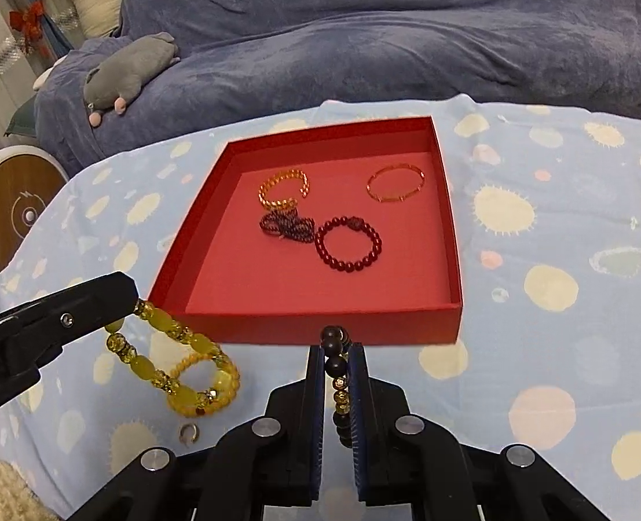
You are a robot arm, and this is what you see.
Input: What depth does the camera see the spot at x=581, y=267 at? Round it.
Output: I'd say 0.24 m.
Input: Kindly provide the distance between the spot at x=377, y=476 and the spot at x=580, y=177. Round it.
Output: Just about 0.38 m.
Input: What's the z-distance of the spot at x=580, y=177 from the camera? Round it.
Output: Roughly 0.31 m.
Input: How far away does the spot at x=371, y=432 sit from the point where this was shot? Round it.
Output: The spot at x=371, y=432 sits about 0.08 m away.
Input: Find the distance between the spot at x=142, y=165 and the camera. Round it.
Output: It's roughly 0.56 m from the lens.
